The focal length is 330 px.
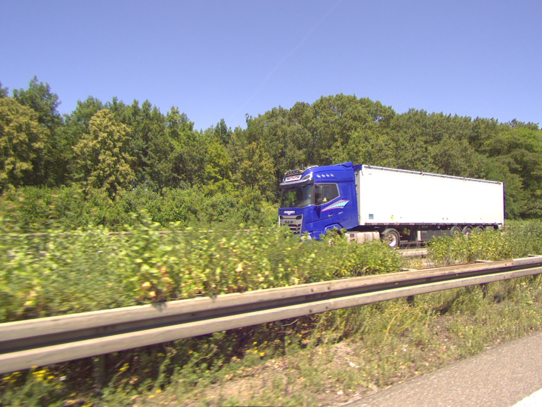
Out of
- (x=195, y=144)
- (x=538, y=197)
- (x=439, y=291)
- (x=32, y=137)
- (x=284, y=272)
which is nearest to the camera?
(x=284, y=272)

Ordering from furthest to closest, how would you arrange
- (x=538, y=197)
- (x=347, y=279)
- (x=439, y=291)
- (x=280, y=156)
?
1. (x=538, y=197)
2. (x=280, y=156)
3. (x=439, y=291)
4. (x=347, y=279)

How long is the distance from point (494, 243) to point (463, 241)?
1.12m

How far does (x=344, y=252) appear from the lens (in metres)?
4.41

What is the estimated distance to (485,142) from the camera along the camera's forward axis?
66.6 meters

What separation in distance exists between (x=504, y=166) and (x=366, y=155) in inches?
1290

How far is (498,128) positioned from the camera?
70.4 m

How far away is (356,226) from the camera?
16.3 meters

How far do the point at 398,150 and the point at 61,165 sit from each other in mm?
49794

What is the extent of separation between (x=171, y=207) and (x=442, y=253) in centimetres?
2041

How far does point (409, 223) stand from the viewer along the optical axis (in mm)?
20954

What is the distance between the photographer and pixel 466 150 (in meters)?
54.6

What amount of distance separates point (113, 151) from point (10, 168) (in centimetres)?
912

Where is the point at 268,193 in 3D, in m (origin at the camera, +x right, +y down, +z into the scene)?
(-0.45, -1.24, 45.60)

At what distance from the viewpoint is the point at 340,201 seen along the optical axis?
1526 centimetres

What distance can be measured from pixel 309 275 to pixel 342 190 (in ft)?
43.8

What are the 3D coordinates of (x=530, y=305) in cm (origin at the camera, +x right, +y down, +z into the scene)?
(388, 146, 517)

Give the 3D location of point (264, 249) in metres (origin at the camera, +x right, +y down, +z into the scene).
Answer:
(-0.07, 0.45, 3.38)

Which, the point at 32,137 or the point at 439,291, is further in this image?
the point at 32,137

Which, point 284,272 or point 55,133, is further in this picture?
point 55,133

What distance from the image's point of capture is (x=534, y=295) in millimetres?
6035

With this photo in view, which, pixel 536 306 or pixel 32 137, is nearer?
pixel 536 306

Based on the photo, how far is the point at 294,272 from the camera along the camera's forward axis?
11.5 ft
